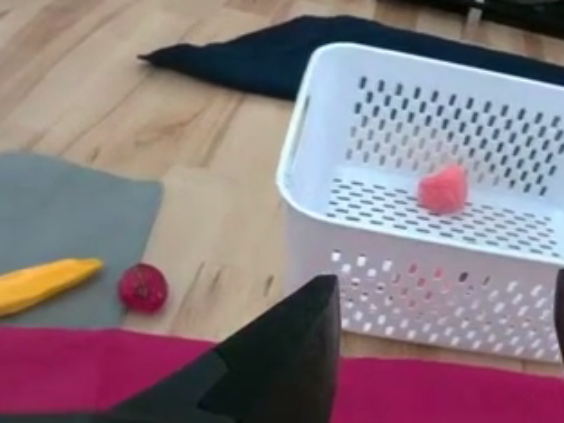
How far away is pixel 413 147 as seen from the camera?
0.369m

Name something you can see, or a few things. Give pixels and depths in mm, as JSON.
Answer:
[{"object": "tub", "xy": [485, 208], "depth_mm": 368}]

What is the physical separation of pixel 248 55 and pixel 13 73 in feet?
0.522

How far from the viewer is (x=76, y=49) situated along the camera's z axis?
0.461 metres

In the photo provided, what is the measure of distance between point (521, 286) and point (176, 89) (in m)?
0.289

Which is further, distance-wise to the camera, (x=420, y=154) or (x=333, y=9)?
(x=333, y=9)

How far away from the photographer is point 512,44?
0.543 metres

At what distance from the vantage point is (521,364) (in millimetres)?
282

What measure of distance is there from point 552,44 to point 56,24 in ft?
1.473

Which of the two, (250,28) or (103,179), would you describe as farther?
(250,28)

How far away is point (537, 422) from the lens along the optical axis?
25.3 cm

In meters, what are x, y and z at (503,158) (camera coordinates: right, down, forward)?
(0.144, -0.035, 0.362)

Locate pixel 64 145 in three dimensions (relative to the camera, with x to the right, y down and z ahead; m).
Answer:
(-0.128, -0.040, 0.382)

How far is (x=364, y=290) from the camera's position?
10.24 inches

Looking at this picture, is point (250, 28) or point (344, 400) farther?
point (250, 28)

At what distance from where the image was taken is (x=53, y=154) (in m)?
0.374

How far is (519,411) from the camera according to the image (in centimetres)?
25.6

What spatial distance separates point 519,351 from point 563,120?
0.148 metres
